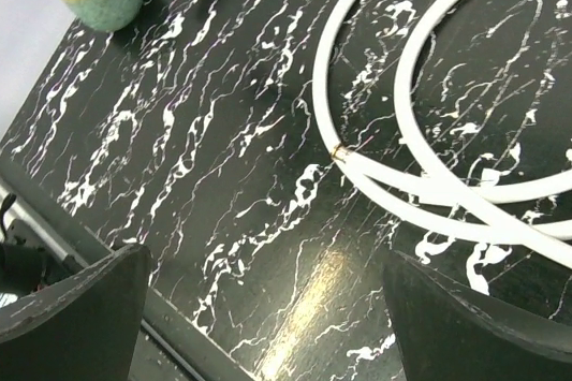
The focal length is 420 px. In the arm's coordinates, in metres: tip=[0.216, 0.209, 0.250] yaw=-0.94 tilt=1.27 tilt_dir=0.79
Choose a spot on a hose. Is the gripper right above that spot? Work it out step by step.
Hose: pixel (320, 66)
Going straight down, the gripper lands at: (395, 311)
Gap right in the image ≈ -0.044 m
Gap up in the image ≈ 0.246 m
Image right, in the arm's axes = (cos(yaw), sin(yaw)) = (cos(-0.94), sin(-0.94)) = (0.590, -0.808)
Image up, in the arm's axes = (-sin(yaw), cos(yaw)) = (0.808, 0.590)
Move = gap right × image right + gap up × image up = -0.044 × (0.590, -0.808) + 0.246 × (0.808, 0.590) = (0.173, 0.181) m
Goal = tip + move = (0.216, 0.209) + (0.173, 0.181) = (0.389, 0.390) m
Length of the move = √(0.173² + 0.181²) = 0.250 m
Lined up (within 0.02 m)? 0.250 ≥ 0.02, so no
